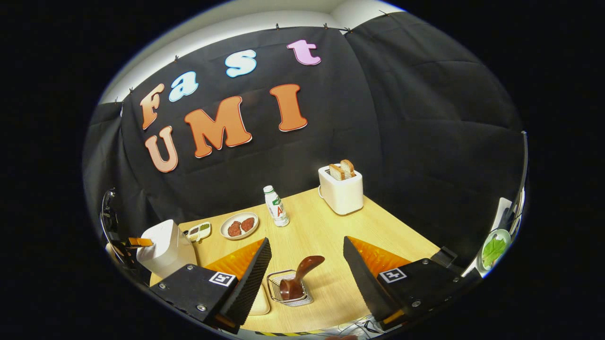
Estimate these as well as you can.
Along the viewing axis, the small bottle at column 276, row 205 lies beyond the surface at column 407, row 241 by 0.220 meters.
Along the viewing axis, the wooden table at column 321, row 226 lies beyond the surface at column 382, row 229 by 0.107 meters.
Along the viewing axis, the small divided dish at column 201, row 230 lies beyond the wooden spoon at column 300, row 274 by 0.415 meters.
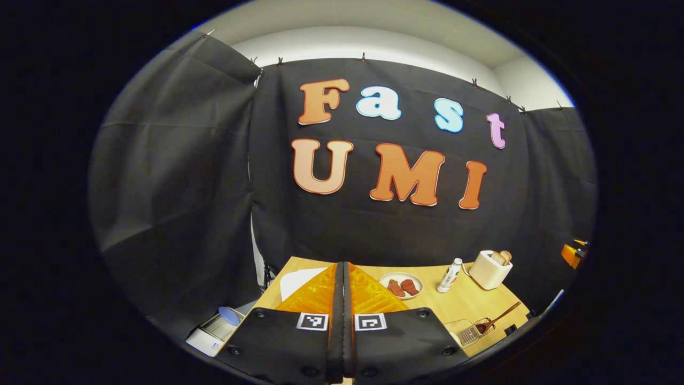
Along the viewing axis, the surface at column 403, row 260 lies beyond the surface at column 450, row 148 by 0.114 meters.
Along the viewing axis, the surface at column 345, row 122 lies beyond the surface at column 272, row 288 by 0.247 meters.
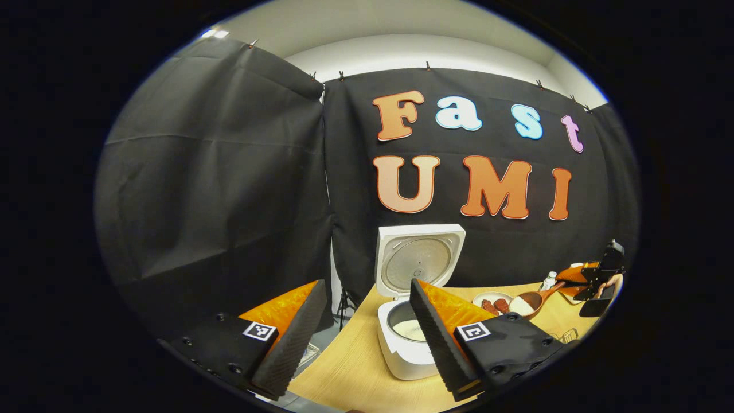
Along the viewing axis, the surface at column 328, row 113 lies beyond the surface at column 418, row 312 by 0.809 meters.
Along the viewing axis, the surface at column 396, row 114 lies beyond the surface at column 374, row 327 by 0.285 meters.
